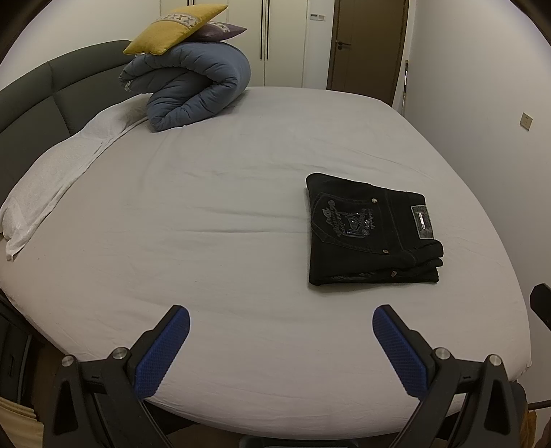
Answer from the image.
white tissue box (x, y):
not in frame
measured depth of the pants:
0.367 m
